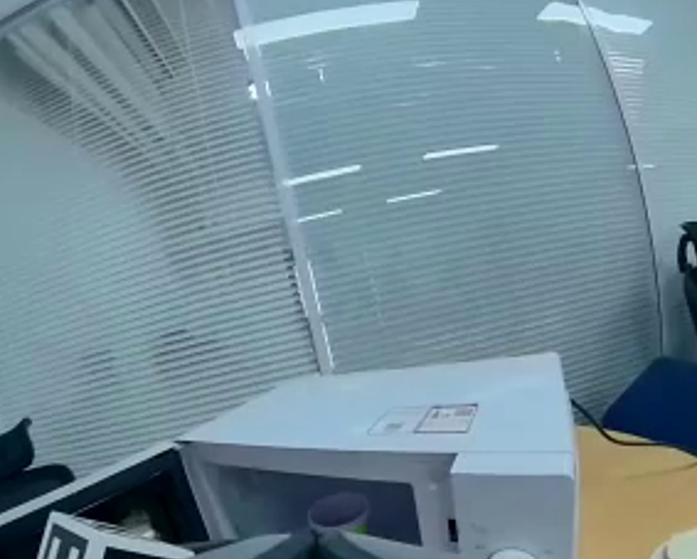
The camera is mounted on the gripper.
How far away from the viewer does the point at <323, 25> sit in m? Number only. 1.022
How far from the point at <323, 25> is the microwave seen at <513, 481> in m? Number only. 1.211
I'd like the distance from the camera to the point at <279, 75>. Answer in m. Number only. 1.000
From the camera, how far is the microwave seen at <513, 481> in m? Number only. 0.205
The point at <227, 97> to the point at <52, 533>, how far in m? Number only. 1.077
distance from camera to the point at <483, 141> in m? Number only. 1.047
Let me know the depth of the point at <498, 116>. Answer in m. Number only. 1.057
